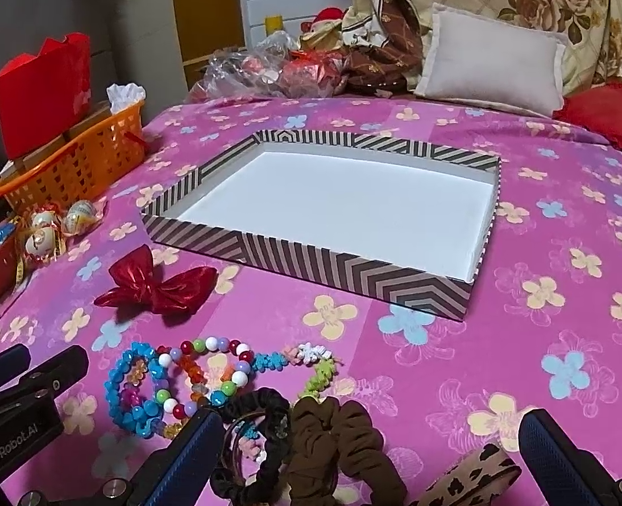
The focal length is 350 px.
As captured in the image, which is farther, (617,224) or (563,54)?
(563,54)

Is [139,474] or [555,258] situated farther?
[555,258]

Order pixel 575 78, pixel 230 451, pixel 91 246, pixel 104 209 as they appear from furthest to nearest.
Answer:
1. pixel 575 78
2. pixel 104 209
3. pixel 91 246
4. pixel 230 451

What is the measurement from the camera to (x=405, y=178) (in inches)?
15.22

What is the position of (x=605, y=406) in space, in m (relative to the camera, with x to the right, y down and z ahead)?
(0.180, 0.088, 0.143)

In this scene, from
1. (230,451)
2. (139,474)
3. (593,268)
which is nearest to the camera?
(139,474)

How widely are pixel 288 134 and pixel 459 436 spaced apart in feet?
1.38

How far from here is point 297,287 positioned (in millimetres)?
270

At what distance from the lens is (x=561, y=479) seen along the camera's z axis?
0.06 meters

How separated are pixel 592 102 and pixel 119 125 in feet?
3.33

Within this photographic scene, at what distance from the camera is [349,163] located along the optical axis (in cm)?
43.3

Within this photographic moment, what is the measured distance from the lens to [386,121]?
1.910 ft

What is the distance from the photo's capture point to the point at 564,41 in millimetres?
724

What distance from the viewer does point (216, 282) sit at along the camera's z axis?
0.29m

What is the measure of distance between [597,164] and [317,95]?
66.3cm

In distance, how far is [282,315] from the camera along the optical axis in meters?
0.25

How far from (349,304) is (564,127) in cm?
55.4

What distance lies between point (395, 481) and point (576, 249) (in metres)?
0.28

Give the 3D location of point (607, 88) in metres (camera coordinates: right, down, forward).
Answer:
(0.749, -0.498, 0.615)

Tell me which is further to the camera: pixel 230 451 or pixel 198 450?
pixel 230 451

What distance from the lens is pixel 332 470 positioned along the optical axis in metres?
0.14

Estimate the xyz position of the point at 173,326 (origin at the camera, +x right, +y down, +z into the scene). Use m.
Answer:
(-0.110, 0.054, 0.257)

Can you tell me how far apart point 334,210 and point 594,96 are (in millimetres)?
815
